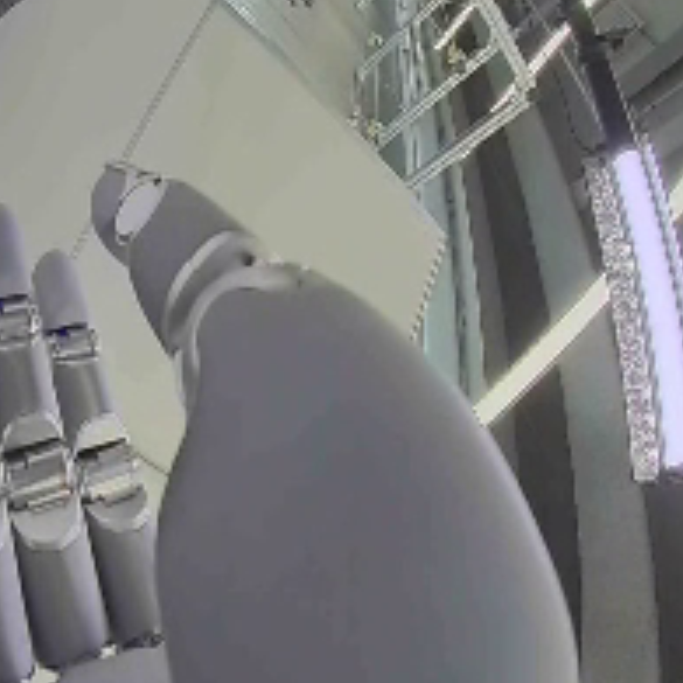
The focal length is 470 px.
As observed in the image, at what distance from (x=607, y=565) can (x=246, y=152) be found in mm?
2226

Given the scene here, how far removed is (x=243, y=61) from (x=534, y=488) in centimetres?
219.8

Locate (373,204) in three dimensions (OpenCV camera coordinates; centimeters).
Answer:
(10.9, -34.8, 152.5)

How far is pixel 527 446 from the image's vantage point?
263.0 centimetres

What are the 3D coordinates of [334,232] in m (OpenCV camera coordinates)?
(-0.017, -0.267, 1.470)

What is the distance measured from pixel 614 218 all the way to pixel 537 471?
216.0 cm

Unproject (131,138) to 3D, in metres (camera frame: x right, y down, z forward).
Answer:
(-0.567, -0.470, 1.192)

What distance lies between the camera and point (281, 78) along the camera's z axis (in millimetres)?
1385

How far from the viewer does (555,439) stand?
8.577ft

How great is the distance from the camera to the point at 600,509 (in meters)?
2.289

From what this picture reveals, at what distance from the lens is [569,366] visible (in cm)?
271.7

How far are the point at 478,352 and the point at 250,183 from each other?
1.676 m

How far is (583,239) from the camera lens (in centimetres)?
269.9

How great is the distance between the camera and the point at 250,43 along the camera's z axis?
1.337m

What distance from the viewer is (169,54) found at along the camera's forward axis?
125.9 cm

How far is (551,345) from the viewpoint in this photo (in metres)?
1.727
